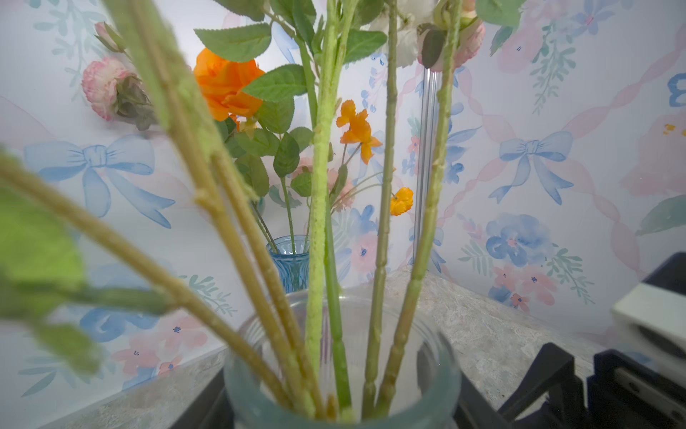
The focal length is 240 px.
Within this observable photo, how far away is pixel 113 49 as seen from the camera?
13.09 inches

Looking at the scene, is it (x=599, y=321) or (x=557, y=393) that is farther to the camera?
(x=599, y=321)

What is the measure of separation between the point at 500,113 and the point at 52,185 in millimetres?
911

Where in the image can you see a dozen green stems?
[319,222]

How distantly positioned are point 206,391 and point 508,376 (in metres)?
0.539

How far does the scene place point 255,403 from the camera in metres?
0.064

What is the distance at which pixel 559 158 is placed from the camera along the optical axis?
0.546 metres

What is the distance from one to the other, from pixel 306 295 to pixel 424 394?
6.0 centimetres

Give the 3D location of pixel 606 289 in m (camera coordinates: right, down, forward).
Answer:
(0.586, 0.139, 0.520)

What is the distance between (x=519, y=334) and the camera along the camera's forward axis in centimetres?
51.9

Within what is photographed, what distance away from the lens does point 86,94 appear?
315 mm

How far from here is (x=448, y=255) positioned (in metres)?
0.816

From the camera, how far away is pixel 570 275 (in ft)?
1.853

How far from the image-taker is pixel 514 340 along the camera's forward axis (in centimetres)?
50.5

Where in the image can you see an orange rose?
(226, 85)

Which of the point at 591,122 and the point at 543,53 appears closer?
the point at 591,122

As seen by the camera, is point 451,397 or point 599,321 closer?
point 451,397

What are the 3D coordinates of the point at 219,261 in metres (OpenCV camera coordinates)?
(-0.245, 0.081, 0.500)

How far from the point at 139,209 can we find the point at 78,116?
144mm
